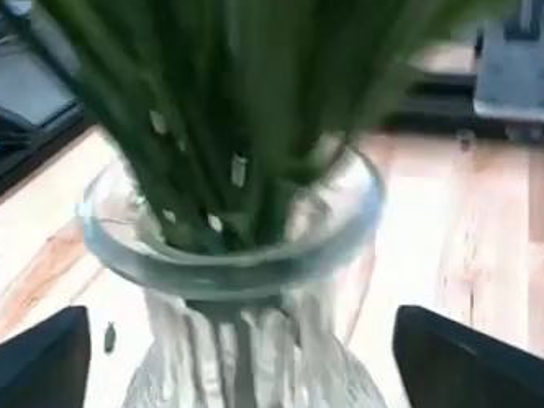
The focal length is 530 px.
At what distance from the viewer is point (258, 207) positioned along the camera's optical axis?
7.5 cm

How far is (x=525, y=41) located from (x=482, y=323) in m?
0.291

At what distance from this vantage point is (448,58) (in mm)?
475

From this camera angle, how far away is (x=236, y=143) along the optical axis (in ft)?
0.225

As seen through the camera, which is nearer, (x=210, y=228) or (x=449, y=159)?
(x=210, y=228)

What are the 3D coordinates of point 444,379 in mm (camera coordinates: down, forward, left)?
(29, 92, -28)

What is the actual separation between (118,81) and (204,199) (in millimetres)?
20

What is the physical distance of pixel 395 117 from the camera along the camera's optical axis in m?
0.389

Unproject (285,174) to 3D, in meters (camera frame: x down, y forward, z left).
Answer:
(-0.004, 0.071, -0.001)

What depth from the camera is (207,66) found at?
2.40 inches

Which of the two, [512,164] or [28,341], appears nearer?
[28,341]

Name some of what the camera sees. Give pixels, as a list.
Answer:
- clear vase (238, 351)

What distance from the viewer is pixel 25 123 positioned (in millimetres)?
359

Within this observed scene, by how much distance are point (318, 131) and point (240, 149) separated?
0.010m

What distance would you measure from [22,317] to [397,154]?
0.821 ft

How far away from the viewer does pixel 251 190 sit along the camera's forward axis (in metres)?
0.073

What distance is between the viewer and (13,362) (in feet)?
0.237

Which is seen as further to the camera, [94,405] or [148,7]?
[94,405]
